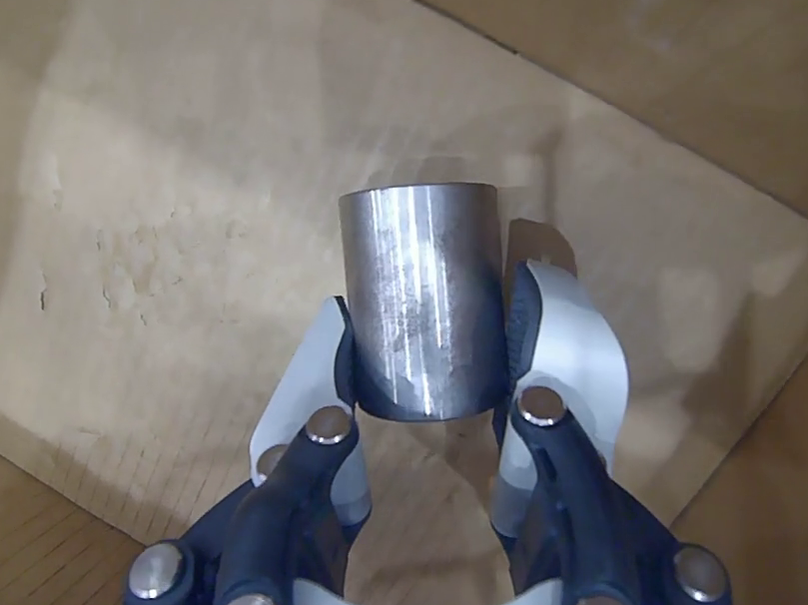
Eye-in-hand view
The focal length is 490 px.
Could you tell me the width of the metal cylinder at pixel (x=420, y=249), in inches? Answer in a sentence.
The metal cylinder at pixel (x=420, y=249) has a width of 1.4 in.
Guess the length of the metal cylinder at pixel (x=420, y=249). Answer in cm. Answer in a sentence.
At its longest, the metal cylinder at pixel (x=420, y=249) measures roughly 5.0 cm.
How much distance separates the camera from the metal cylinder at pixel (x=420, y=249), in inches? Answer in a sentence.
The metal cylinder at pixel (x=420, y=249) sits 4.1 in from the camera.
